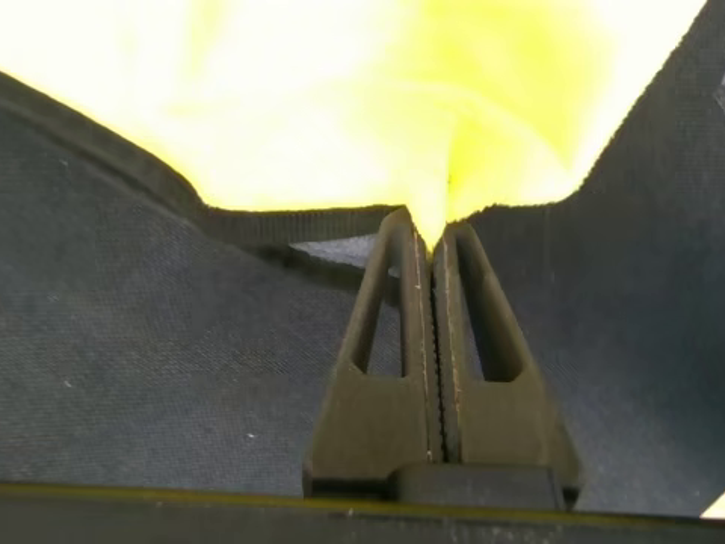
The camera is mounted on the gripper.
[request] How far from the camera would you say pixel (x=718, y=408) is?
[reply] 22.4 cm
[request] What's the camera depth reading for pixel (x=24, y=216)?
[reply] 16.6 cm
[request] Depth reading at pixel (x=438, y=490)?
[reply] 6.6 cm
